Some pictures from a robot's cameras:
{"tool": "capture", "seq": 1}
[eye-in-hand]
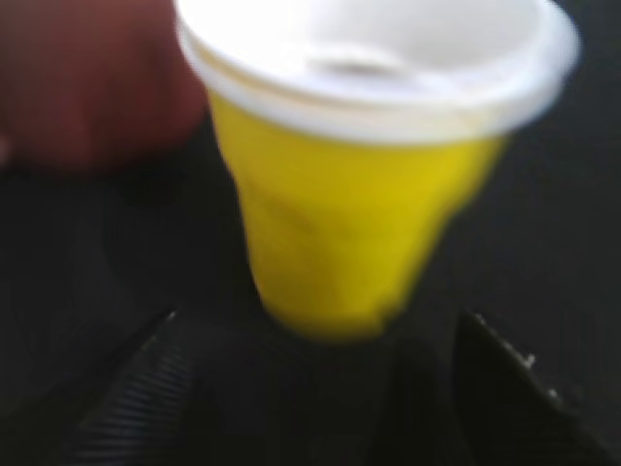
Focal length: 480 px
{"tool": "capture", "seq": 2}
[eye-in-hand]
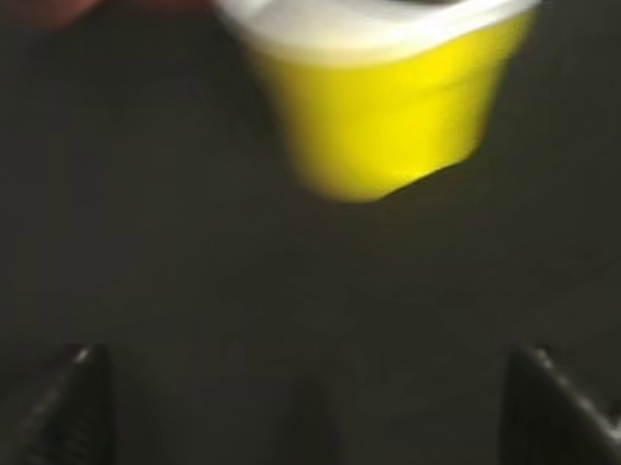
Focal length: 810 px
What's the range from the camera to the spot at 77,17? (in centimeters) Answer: 28.1 cm.
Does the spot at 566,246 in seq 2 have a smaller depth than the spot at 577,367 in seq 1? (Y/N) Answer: N.
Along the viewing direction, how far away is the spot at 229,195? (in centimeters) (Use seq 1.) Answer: 15.8 cm.
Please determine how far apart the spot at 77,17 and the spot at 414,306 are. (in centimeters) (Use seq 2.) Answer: 15.7 cm.
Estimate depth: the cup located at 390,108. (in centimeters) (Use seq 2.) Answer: 21.4 cm.
